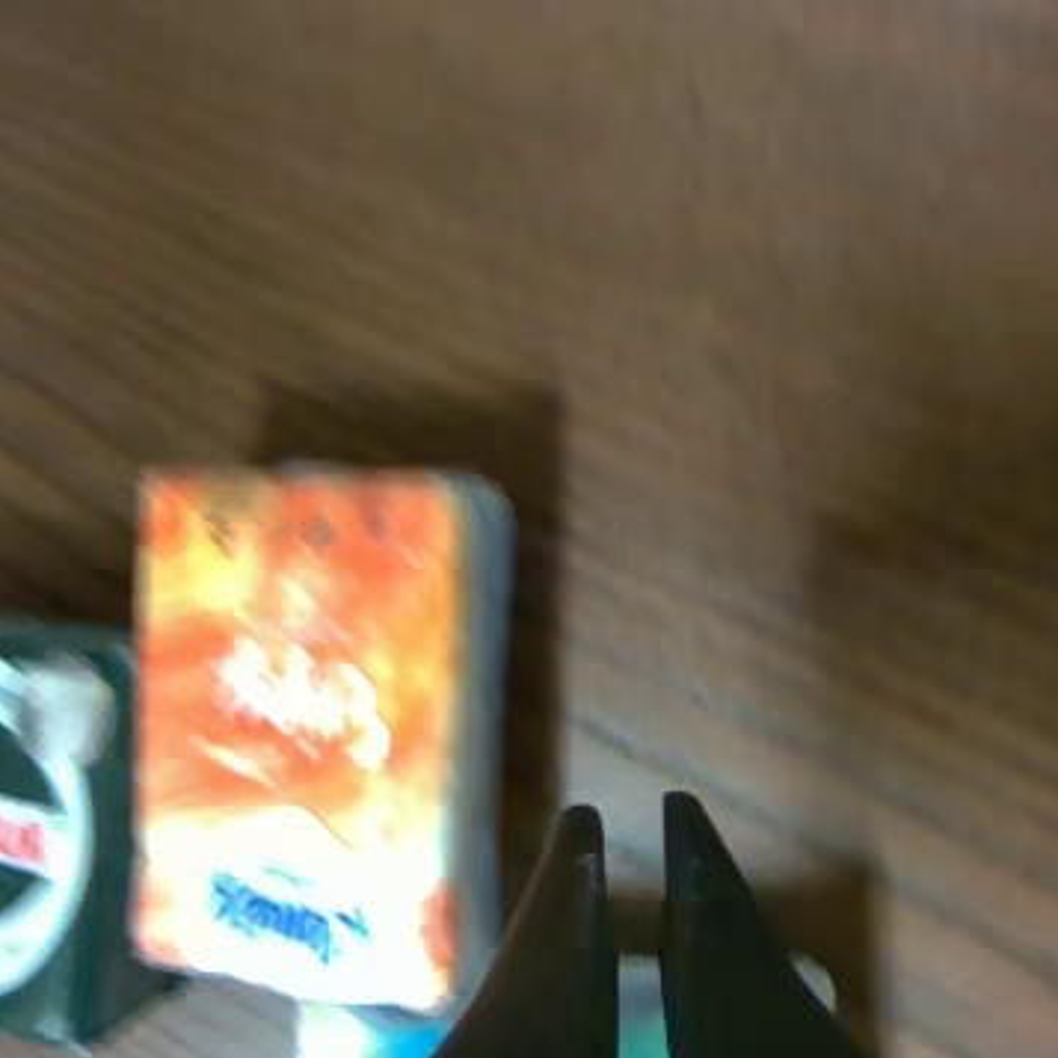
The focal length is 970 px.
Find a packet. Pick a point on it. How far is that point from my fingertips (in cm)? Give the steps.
Where the fingertips would meet: at (602, 882), depth ≈ 9.5 cm
Packet: at (321, 573), depth ≈ 13.5 cm
Forward = object depth - fingertip depth = 13.5 - 9.5 = 4.0 cm
Right of the fingertips ≈ -3.9 cm
Down from the fingertips ≈ -2.9 cm
Straight-line distance = sqrt(forward^2 + right^2 + down^2) = sqrt(4.0^2 + (-3.9)^2 + (-2.9)^2) = 6.3 cm
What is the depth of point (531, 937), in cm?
6.9
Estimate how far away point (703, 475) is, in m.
0.15
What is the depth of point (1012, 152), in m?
0.15
